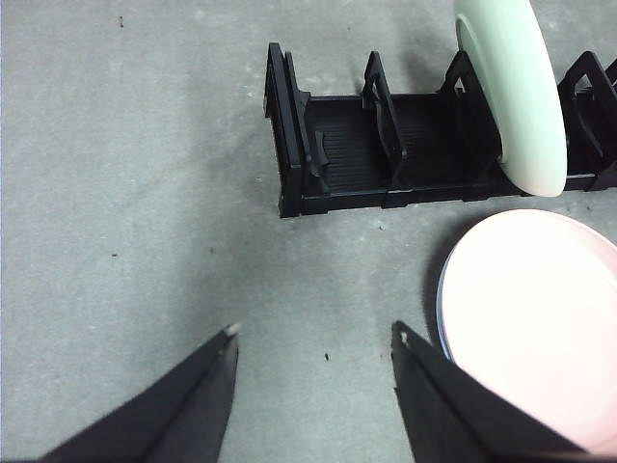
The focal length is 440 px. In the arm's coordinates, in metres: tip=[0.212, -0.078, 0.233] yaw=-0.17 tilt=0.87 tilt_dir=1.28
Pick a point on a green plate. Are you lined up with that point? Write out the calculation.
Green plate: pixel (516, 96)
Where the gripper would land if lowered straight down: (274, 421)
Offset right in the picture: about 0.134 m
Offset up in the picture: about 0.174 m
Picture right, in the arm's axes = (cos(yaw), sin(yaw)) = (cos(-0.17), sin(-0.17)) = (0.986, -0.169)
Picture up, in the arm's axes = (-sin(yaw), cos(yaw)) = (0.169, 0.986)
Move = offset right * picture right + offset up * picture up = 0.134 * (0.986, -0.169) + 0.174 * (0.169, 0.986) = (0.162, 0.149) m
Target = tip + move = (0.212, -0.078) + (0.162, 0.149) = (0.374, 0.071) m
Length of the move = sqrt(0.162^2 + 0.149^2) = 0.220 m
Lined up (within 0.02 m)? 0.220 >= 0.02, so no
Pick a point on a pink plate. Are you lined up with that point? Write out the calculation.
Pink plate: pixel (530, 309)
Where the gripper would land if lowered straight down: (274, 421)
Offset right in the picture: about 0.211 m
Offset up in the picture: about 0.089 m
Picture right, in the arm's axes = (cos(yaw), sin(yaw)) = (cos(-0.17), sin(-0.17)) = (0.986, -0.169)
Picture up, in the arm's axes = (-sin(yaw), cos(yaw)) = (0.169, 0.986)
Move = offset right * picture right + offset up * picture up = 0.211 * (0.986, -0.169) + 0.089 * (0.169, 0.986) = (0.223, 0.052) m
Target = tip + move = (0.212, -0.078) + (0.223, 0.052) = (0.435, -0.026) m
Length of the move = sqrt(0.223^2 + 0.052^2) = 0.229 m
Lined up (within 0.02 m)? 0.229 >= 0.02, so no
